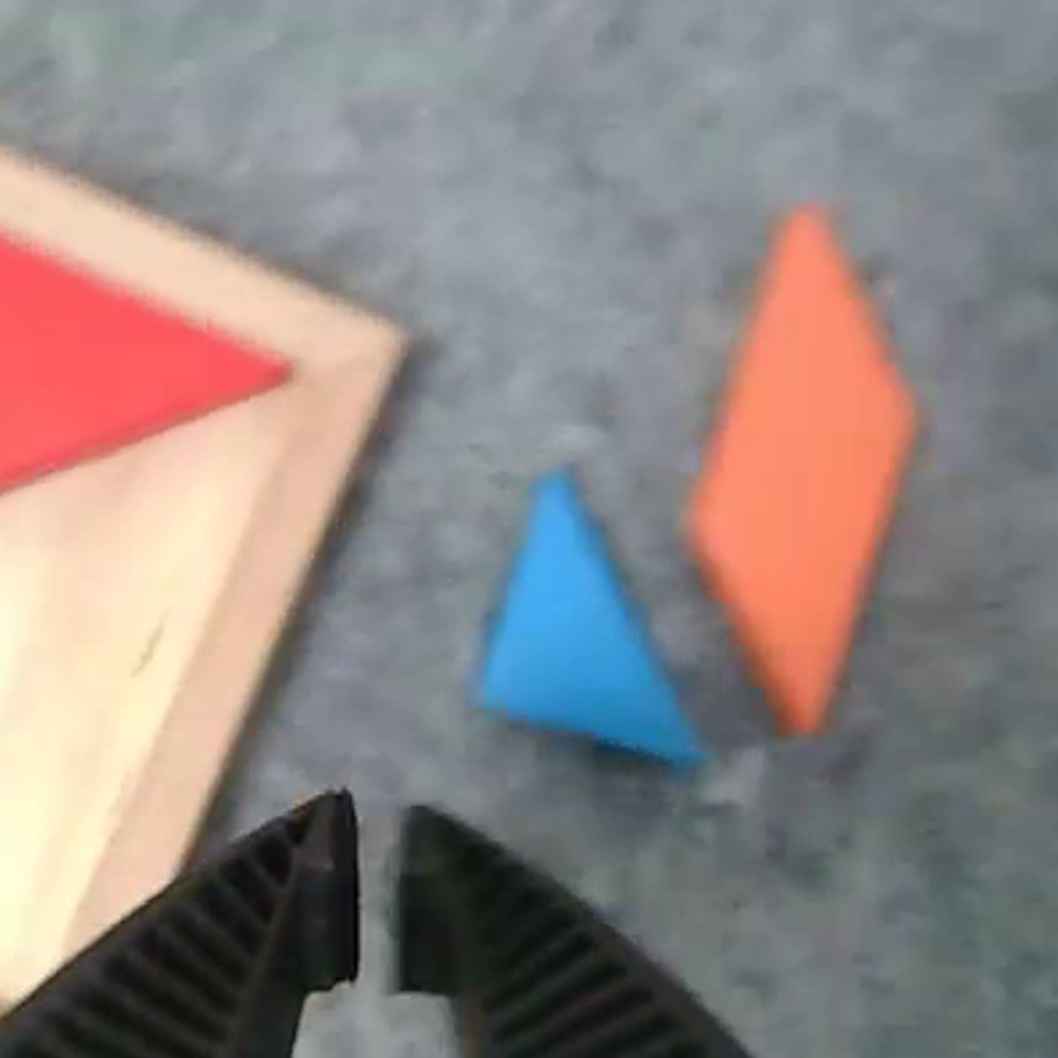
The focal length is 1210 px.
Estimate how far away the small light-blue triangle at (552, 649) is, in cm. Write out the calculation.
Real size ≈ 2.5 cm
Edges: (482, 681), (639, 611)
Apparent size = √((639 - 482)² + (681 - 611)²) = 172 px
Depth = focal length · real size / apparent size = 1210 · 2.5 / 172 = 17.6 cm
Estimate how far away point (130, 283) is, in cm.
17.0
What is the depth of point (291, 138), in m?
0.178
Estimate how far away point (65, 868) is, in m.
0.175
